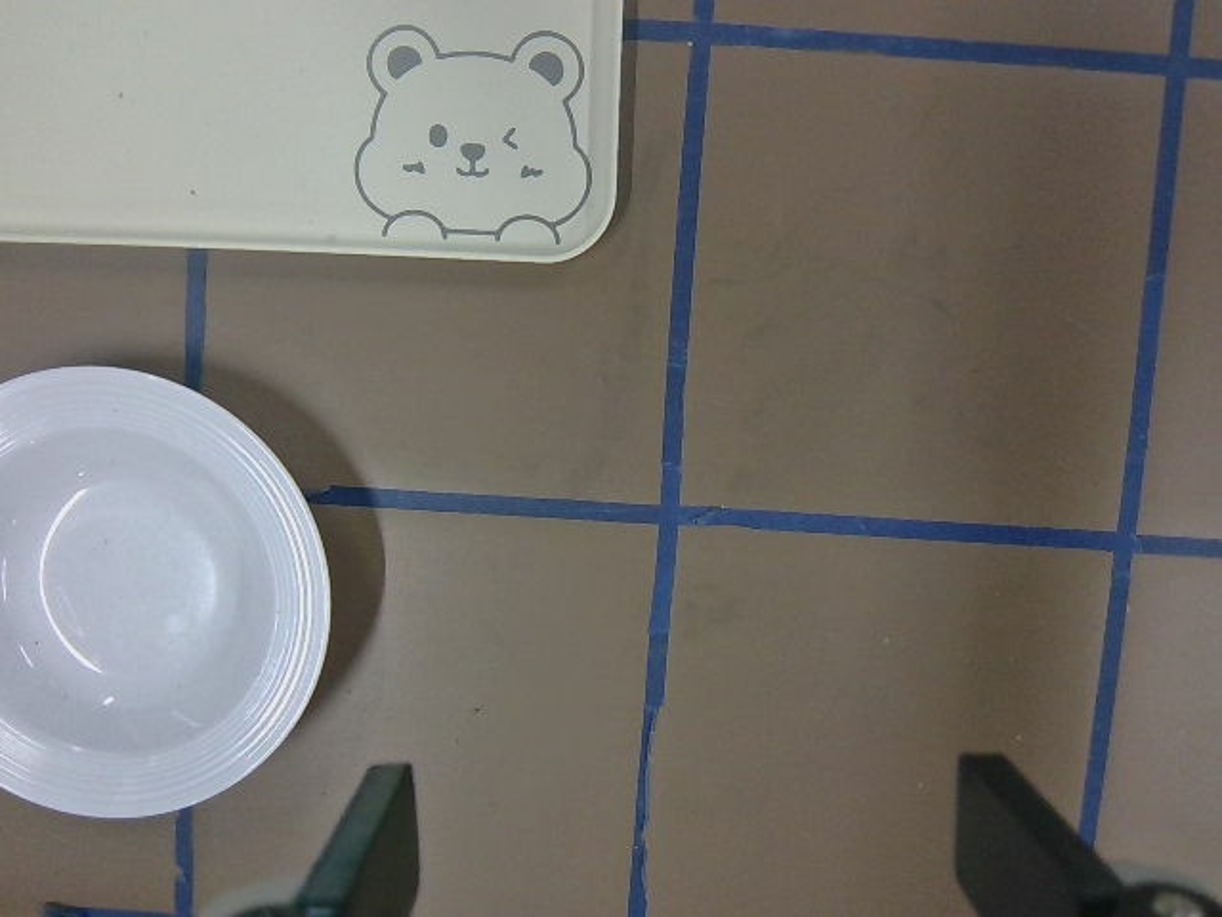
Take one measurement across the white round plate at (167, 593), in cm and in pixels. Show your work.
Real span ~ 21.6 cm
Opposite edges: (165, 381), (165, 810)
Apparent span = 810 - 381 = 429 px
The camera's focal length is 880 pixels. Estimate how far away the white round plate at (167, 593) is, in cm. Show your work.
Depth = focal length * real span / apparent span = 880 * 21.6 / 429 = 44.3 cm
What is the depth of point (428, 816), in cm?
46.9
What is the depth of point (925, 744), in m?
0.467
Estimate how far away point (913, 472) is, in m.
0.453
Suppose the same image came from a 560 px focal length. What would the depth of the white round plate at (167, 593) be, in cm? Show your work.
Depth = focal length * real span / apparent span = 560 * 21.6 / 429 = 28.2 cm
